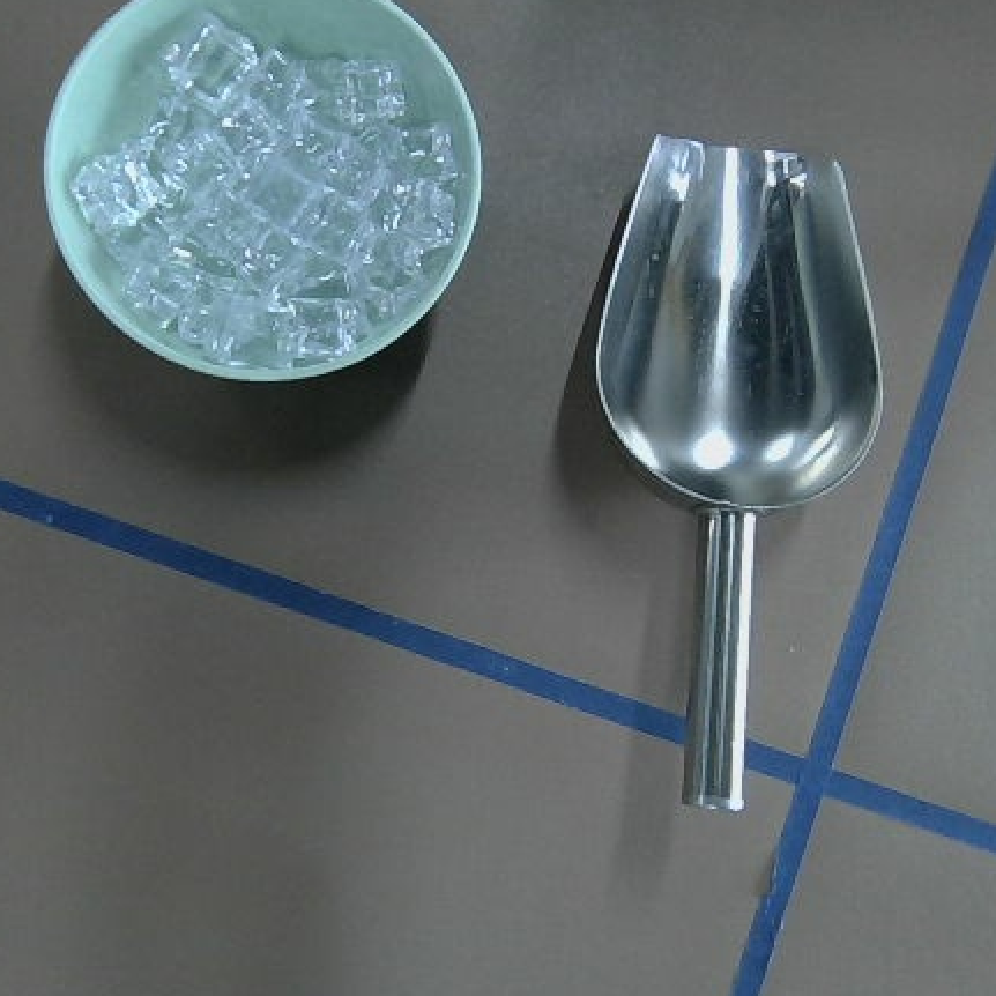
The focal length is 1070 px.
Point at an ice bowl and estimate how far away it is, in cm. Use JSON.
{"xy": [308, 12], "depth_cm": 35.4}
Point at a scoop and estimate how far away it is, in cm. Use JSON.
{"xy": [738, 359], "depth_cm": 37.0}
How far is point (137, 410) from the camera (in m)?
0.381
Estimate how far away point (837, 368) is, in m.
0.367
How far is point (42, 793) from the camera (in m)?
0.367
